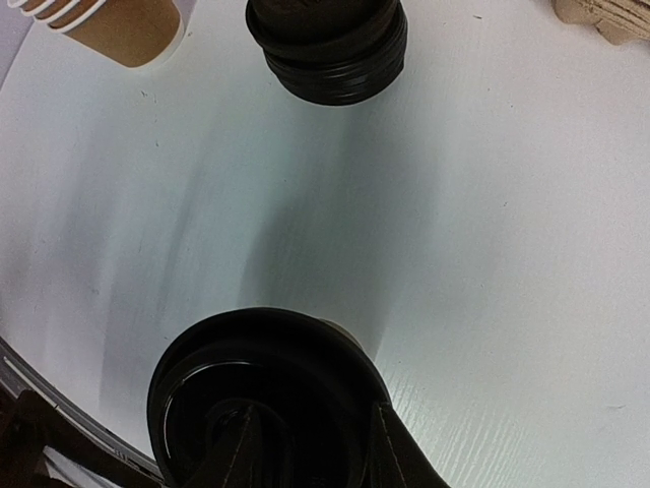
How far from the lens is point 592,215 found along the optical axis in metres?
0.169

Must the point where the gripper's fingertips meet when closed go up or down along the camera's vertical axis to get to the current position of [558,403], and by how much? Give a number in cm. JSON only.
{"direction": "down", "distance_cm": 4.5}

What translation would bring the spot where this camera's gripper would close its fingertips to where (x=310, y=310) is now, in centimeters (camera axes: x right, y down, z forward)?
(-0.4, -1.4, 10.6)

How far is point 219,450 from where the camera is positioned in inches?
2.69

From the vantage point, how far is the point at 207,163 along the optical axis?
222 millimetres

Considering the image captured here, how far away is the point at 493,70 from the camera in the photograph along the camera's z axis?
189 millimetres

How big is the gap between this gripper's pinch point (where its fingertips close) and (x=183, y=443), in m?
0.045

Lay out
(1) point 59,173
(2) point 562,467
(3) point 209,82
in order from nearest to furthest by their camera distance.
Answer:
(2) point 562,467, (3) point 209,82, (1) point 59,173

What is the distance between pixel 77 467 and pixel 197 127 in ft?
1.015

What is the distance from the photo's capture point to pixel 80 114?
0.257 m

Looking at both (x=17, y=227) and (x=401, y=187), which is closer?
(x=401, y=187)

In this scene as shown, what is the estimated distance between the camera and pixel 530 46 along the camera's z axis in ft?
0.604

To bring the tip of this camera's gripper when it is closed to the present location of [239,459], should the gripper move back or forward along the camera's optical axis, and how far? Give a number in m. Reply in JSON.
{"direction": "back", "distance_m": 0.026}

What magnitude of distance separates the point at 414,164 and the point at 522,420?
0.169 metres

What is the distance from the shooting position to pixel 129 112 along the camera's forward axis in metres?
0.242

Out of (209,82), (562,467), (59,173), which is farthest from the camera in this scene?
(59,173)

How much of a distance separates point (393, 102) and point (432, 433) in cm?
20.2

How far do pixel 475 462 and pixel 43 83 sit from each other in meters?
0.527

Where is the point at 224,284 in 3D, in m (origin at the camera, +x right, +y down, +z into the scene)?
(-0.058, 0.025, 0.211)

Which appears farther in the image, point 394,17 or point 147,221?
point 147,221

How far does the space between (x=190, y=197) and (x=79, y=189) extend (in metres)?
0.120

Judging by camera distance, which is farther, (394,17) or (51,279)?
(51,279)

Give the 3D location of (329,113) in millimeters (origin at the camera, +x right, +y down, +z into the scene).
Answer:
(7, -82, 208)

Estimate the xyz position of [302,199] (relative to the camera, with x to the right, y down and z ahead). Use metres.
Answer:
(-0.009, -0.027, 0.206)

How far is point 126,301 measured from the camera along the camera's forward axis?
0.226 meters

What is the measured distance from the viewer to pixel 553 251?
6.83 inches

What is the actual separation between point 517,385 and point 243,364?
166 mm
